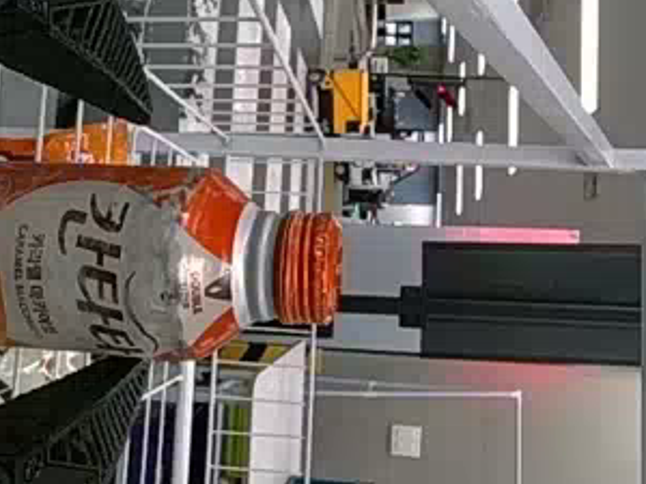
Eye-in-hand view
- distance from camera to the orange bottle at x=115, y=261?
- Around 0.14m.
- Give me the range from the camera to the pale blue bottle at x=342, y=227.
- I can't see the pale blue bottle here.
